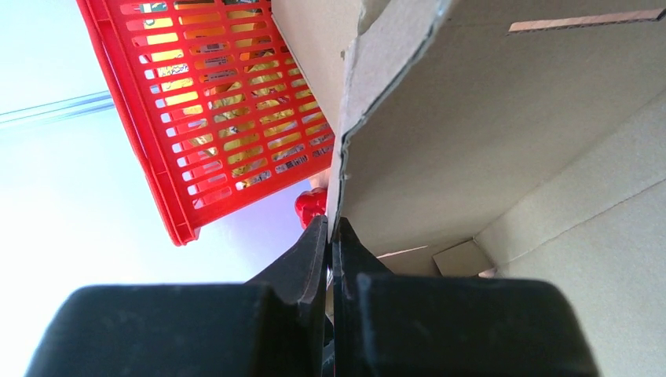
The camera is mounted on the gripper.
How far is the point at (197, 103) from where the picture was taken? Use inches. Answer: 14.2 in
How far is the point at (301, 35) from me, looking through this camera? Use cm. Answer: 31.1 cm
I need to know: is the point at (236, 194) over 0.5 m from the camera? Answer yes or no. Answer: no
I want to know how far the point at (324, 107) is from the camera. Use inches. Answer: 12.4 in
